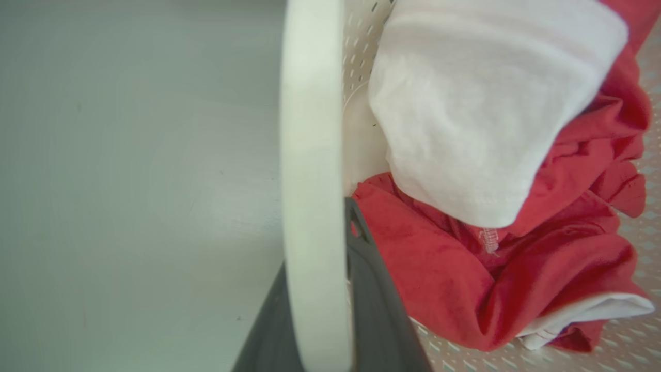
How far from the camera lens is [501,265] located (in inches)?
5.12

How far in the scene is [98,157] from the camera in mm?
199

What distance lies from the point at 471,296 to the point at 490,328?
0.016 metres

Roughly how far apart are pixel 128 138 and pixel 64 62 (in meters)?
0.087

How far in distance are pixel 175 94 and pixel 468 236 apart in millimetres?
239

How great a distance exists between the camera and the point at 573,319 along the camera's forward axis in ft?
0.384

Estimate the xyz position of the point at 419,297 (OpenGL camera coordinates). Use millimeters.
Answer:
(42, -47, -119)

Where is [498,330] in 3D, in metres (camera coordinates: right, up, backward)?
(0.078, -0.062, -0.115)

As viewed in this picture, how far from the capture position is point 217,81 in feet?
0.674

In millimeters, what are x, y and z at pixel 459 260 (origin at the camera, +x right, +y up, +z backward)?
(61, -29, -118)

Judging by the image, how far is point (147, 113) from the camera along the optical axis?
20.4 cm

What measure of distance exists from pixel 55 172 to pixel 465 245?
0.307 meters

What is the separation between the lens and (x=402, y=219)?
0.128 meters

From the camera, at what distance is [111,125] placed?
20.1 centimetres

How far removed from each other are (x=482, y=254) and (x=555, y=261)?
0.105ft

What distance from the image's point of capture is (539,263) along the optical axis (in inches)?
4.69

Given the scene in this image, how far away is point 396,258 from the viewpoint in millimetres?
123

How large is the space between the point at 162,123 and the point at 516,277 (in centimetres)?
26.5
